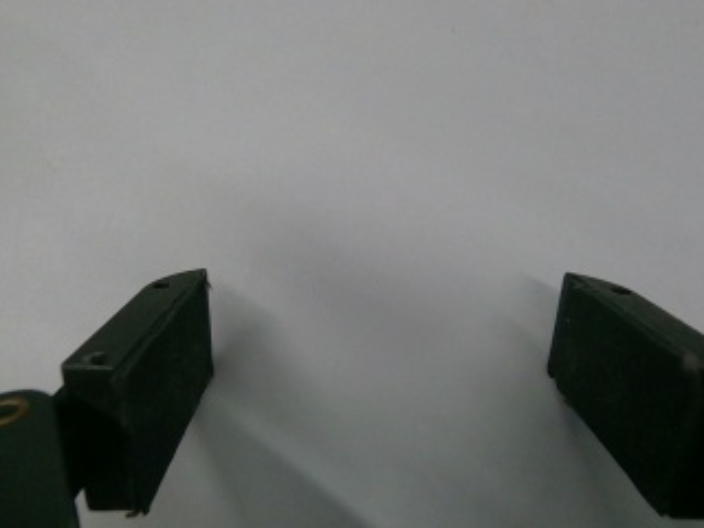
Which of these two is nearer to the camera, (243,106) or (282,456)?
(282,456)

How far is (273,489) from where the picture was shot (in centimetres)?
9.5

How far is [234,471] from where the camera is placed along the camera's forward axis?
0.096 m

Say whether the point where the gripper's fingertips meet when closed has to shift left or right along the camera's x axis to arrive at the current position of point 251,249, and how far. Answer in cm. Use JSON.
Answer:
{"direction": "left", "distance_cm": 3.0}

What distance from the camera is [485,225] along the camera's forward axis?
0.126 metres

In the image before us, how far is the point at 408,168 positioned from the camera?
13.3 centimetres

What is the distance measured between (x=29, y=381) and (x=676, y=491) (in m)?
0.116

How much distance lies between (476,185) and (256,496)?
0.093m

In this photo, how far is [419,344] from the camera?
0.110m

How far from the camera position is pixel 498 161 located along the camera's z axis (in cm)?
13.5

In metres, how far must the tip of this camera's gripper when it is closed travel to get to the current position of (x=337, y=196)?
0.030

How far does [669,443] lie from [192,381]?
0.073 meters

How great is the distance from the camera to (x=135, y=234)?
0.120m

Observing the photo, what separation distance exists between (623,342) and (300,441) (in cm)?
6.3

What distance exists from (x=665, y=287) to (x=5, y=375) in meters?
0.155

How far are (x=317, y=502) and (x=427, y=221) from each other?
72mm

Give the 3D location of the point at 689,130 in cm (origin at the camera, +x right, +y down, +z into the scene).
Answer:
(9.8, -3.9, 14.2)

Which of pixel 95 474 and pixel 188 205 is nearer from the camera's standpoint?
pixel 95 474

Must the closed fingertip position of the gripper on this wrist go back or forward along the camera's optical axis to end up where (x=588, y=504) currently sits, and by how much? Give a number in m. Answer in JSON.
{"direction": "back", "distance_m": 0.019}

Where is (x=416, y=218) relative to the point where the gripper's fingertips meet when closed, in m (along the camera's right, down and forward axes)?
(0.012, -0.018, 0.013)

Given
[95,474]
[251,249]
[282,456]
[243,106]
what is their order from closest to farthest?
[95,474], [282,456], [251,249], [243,106]

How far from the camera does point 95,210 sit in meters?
0.123

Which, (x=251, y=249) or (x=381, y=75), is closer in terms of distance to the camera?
(x=251, y=249)

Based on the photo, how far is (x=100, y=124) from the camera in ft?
0.452

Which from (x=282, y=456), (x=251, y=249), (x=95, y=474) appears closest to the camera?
(x=95, y=474)

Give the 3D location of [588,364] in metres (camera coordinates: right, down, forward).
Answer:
(0.040, 0.017, 0.082)

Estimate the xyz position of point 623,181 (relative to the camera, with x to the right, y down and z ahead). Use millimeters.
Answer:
(74, -23, 133)
